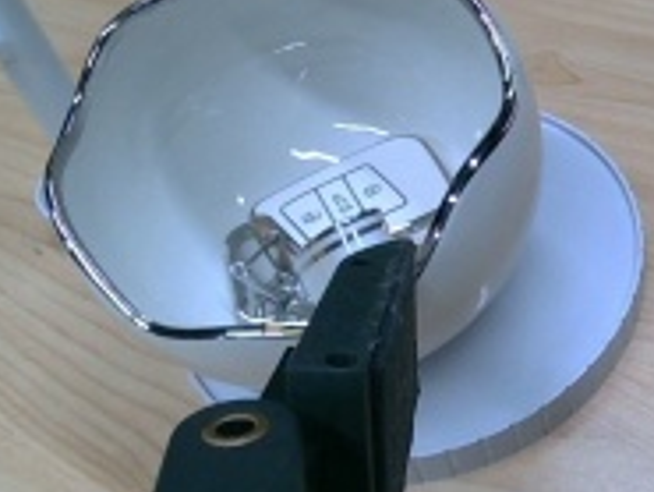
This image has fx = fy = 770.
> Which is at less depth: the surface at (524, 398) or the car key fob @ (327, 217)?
surface at (524, 398)
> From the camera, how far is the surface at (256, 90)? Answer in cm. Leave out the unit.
26.8
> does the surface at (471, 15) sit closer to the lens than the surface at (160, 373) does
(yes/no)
Yes
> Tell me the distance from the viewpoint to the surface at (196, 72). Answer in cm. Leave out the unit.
26.1
